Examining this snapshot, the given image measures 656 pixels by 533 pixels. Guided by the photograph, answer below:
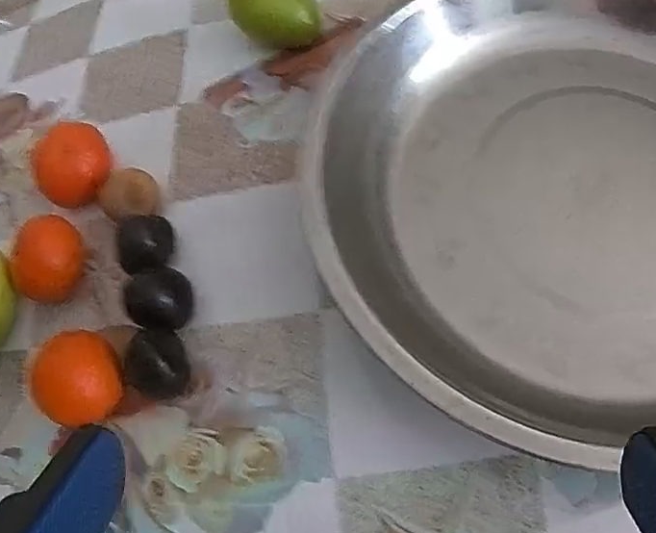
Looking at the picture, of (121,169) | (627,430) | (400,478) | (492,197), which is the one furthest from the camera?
(121,169)

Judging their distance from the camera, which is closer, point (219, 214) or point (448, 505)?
point (448, 505)

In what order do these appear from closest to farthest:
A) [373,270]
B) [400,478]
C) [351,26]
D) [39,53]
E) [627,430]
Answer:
[627,430]
[400,478]
[373,270]
[351,26]
[39,53]

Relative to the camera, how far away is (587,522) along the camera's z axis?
0.541ft

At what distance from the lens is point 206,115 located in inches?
11.06

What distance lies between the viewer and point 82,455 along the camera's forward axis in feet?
0.312

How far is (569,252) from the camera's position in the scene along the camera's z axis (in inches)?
8.30

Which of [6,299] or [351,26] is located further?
[351,26]

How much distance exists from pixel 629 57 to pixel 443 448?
20.4 centimetres

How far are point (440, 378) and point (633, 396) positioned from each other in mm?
74

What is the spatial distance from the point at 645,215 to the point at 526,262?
0.184ft

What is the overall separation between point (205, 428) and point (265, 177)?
11.1 centimetres

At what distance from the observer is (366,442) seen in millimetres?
193

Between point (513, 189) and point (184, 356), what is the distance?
14.4cm

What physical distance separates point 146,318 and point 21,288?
6.7cm

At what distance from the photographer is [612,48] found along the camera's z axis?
25.0cm

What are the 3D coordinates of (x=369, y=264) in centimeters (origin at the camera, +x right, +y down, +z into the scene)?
(1.5, -0.1, 20.6)

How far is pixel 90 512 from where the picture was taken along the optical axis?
0.308ft

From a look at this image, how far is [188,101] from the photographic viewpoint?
11.38 inches

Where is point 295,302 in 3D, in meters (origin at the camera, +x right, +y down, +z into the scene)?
(-0.012, 0.014, 0.224)

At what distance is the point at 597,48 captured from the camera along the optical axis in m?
0.253

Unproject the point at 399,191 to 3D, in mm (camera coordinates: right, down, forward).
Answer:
(29, -30, 235)

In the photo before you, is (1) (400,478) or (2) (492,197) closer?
(1) (400,478)
